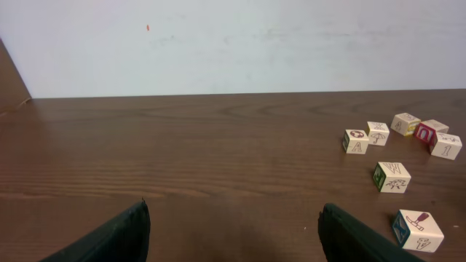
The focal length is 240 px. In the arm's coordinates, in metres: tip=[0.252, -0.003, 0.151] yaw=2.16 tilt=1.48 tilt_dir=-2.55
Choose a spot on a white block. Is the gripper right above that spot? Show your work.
White block: pixel (418, 232)
Going straight down, the gripper lands: below the picture
Offset right in the picture ≈ 0.183 m
Offset up in the picture ≈ 0.083 m
Picture right, in the arm's axes = (cos(yaw), sin(yaw)) = (cos(2.16), sin(2.16)) = (-0.556, 0.831)
Picture up, in the arm's axes = (-sin(yaw), cos(yaw)) = (-0.831, -0.556)
Move = offset right × picture right + offset up × picture up = 0.183 × (-0.556, 0.831) + 0.083 × (-0.831, -0.556) = (-0.171, 0.106) m
New position = tip + move = (0.252, -0.003) + (-0.171, 0.106) = (0.081, 0.103) m
Length of the move = √((-0.171)² + 0.106²) = 0.201 m
Lined up (within 0.02 m)? 0.201 ≥ 0.02, so no
